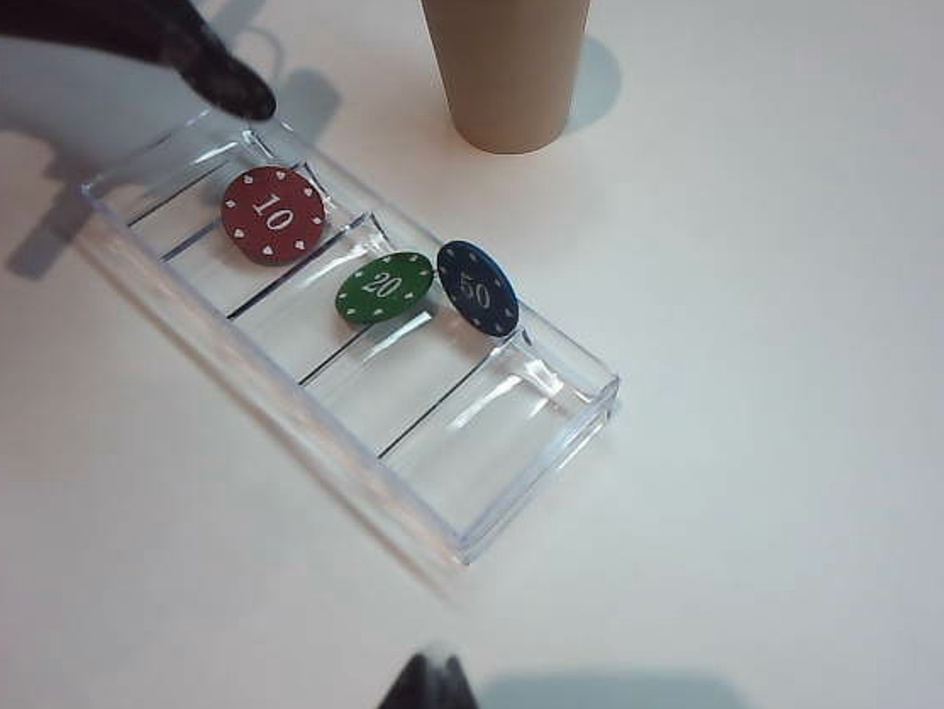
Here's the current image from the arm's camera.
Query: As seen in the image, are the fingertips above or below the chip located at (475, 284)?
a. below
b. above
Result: a
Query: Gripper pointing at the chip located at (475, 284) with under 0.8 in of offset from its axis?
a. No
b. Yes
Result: a
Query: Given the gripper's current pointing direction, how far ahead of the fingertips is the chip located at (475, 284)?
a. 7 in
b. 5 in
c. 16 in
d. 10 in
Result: a
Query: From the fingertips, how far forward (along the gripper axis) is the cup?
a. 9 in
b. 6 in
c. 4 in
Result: a
